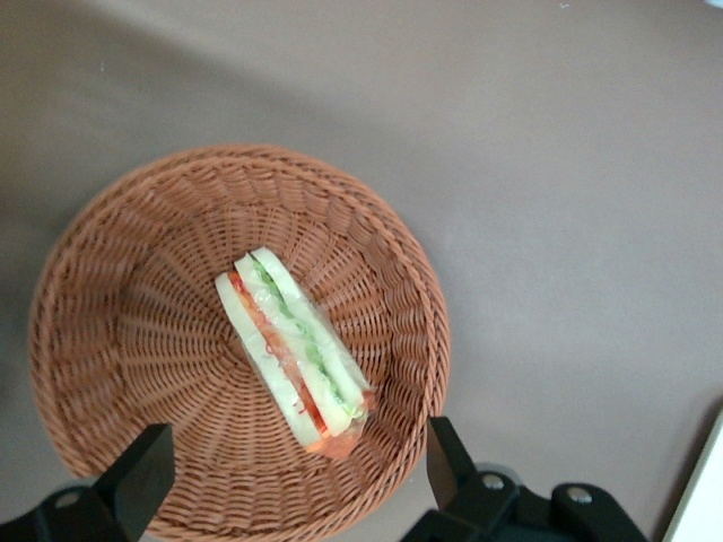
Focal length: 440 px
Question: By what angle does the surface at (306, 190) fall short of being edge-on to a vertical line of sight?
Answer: 30 degrees

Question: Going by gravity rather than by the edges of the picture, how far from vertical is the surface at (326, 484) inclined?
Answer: 28 degrees

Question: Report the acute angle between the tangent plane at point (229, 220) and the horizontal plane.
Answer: 3 degrees

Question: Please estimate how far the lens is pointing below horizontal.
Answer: 85 degrees

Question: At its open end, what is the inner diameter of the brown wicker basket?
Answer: 268 mm

